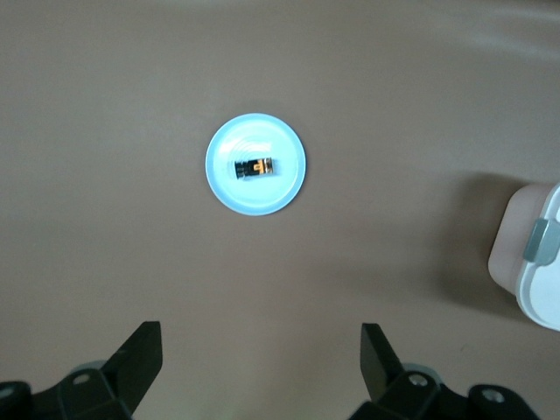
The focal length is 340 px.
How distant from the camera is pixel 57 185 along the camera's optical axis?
67.1 cm

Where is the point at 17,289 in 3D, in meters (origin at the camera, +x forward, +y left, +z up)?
(0.700, 0.551, -0.157)

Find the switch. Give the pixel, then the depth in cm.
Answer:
(255, 167), 60.2 cm

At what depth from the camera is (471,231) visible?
0.633 metres

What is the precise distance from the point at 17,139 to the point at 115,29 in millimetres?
291

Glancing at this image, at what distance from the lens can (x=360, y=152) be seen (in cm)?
62.8

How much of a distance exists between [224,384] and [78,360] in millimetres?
315

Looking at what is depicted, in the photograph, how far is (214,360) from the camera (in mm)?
693

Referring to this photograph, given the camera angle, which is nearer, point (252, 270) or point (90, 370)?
point (90, 370)

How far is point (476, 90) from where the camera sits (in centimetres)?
60.4

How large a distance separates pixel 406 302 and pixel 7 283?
0.815 metres

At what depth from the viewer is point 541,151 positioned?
60.9 cm

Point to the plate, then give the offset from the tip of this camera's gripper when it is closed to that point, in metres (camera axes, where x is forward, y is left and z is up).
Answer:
[229,195], offset (0.477, 0.090, 0.097)

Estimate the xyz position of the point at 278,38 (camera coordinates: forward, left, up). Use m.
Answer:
(0.614, 0.007, 0.320)

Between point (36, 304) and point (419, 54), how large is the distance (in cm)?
90.2

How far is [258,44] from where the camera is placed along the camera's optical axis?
2.026ft

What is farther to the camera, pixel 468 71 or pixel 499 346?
pixel 499 346

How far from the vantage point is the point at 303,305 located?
668 mm

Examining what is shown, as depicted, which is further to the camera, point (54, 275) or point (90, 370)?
point (54, 275)
